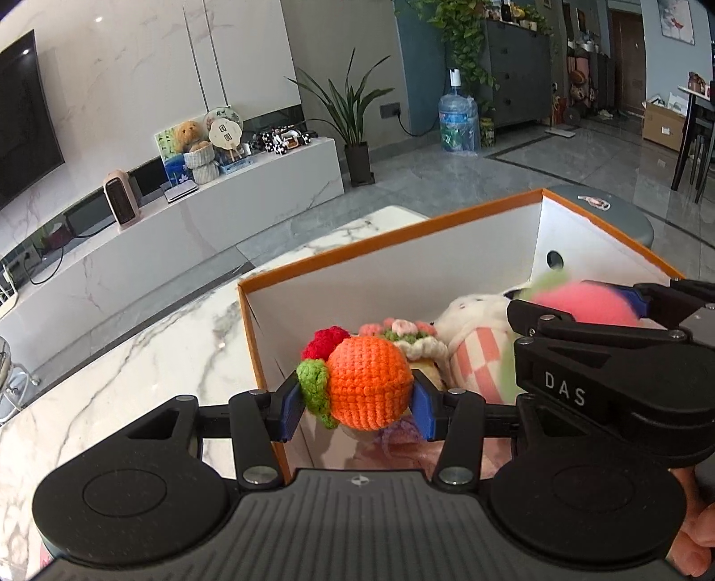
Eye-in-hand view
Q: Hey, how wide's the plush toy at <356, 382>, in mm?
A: 44 mm
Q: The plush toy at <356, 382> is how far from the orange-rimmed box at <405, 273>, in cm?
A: 16.2 cm
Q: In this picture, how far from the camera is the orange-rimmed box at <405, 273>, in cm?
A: 26.6 cm
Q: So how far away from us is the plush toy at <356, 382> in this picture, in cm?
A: 11.7 cm
